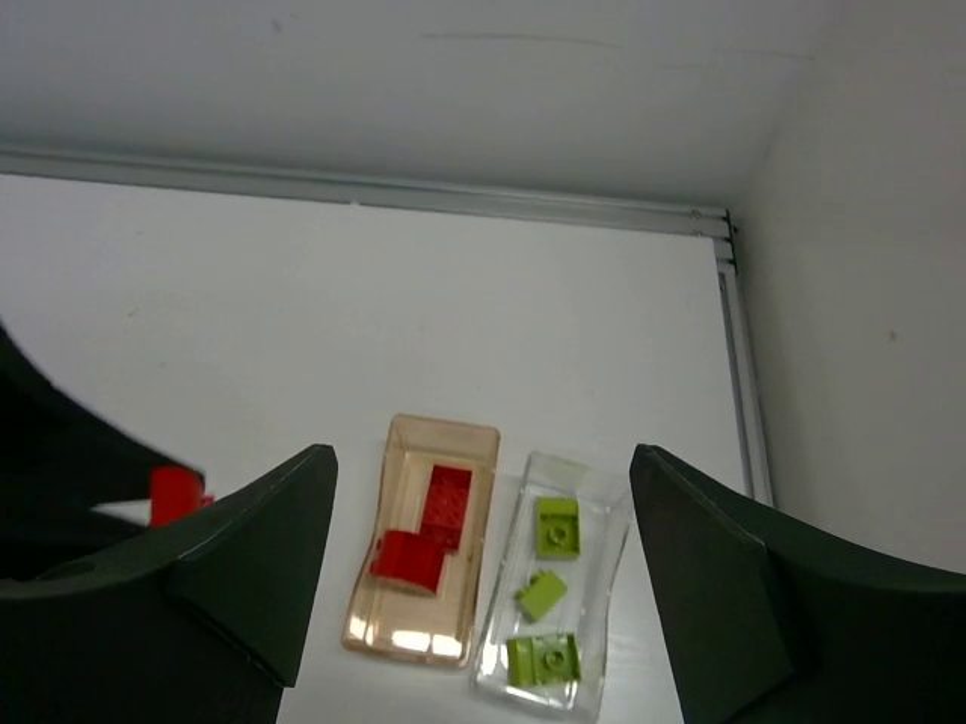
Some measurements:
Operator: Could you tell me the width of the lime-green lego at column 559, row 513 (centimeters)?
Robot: ~3.2 centimeters
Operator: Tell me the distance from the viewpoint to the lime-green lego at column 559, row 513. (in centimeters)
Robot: ~44.9 centimeters
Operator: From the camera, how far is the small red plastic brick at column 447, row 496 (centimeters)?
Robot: ~45.4 centimeters
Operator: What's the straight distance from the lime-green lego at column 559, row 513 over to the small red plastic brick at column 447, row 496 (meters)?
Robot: ~0.086 meters
